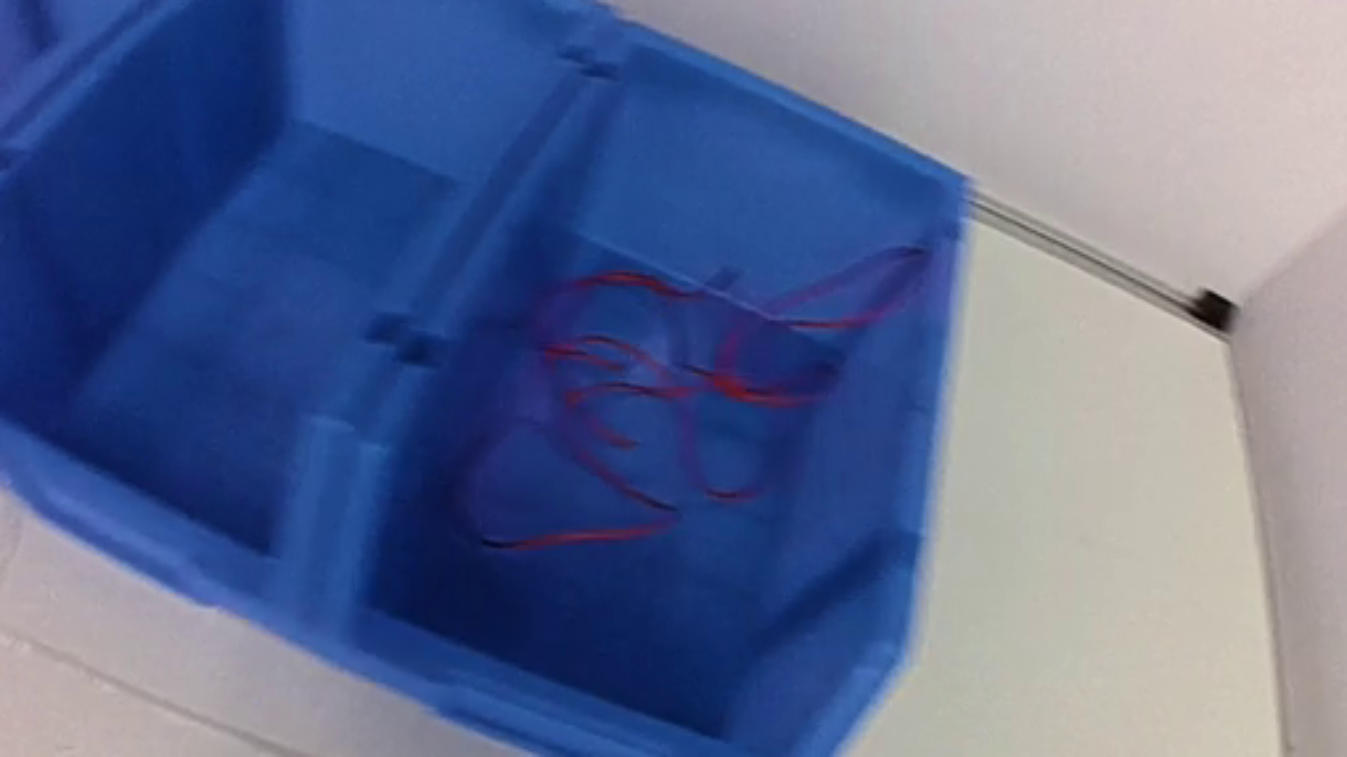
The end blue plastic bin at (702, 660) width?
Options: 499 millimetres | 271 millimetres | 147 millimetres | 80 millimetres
147 millimetres
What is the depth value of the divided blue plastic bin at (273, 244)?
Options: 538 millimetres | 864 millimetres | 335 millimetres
335 millimetres
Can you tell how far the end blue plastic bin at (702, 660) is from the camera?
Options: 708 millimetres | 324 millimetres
324 millimetres
